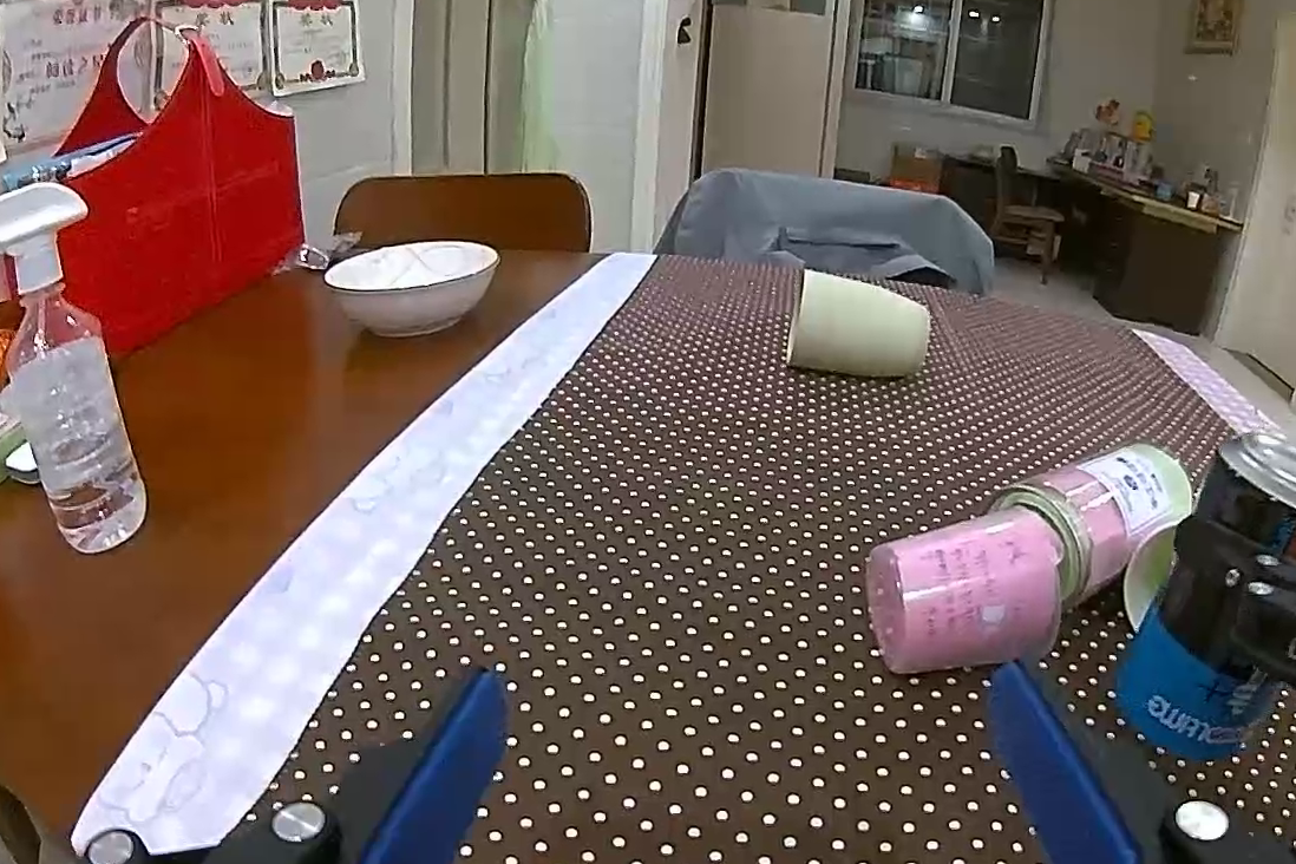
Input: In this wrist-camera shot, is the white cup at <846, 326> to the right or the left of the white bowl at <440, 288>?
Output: right
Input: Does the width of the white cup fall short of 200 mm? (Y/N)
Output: Y.
